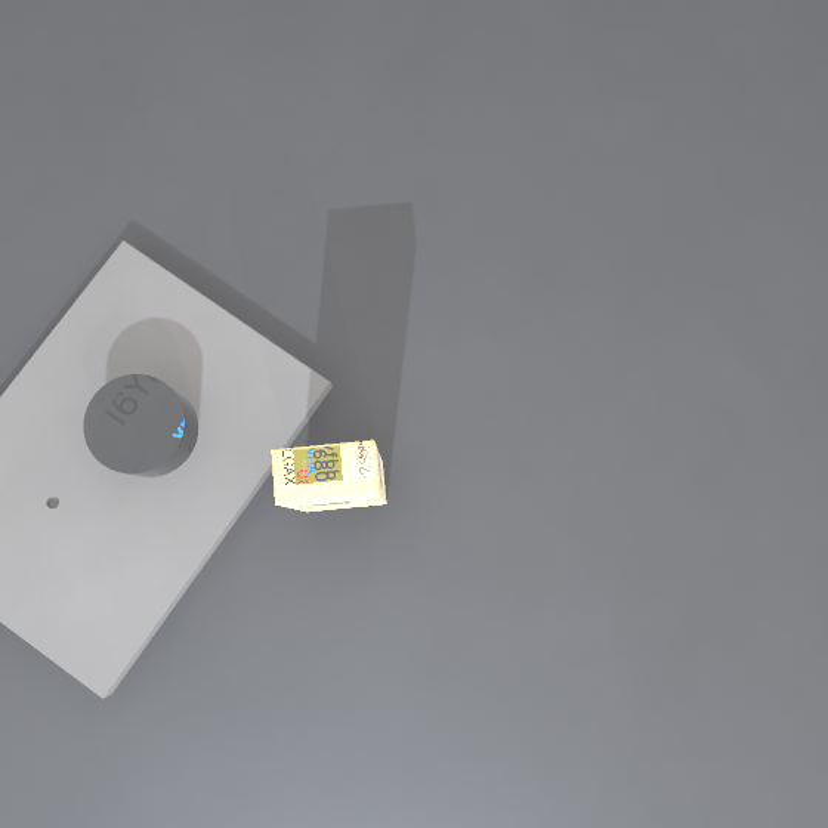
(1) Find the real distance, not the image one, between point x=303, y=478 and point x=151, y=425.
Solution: 0.087 metres
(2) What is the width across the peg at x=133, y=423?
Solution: 0.039 metres
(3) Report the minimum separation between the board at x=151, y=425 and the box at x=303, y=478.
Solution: 0.011 metres
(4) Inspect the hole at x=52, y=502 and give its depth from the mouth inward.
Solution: 0.003 metres
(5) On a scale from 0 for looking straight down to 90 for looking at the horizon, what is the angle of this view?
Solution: 9 degrees
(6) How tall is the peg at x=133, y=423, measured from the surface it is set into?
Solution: 0.020 metres
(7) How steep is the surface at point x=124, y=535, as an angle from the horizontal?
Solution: 0 degrees
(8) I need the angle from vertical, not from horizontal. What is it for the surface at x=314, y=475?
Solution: 90 degrees
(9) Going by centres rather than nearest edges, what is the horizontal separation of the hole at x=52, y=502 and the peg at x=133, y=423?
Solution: 0.049 metres
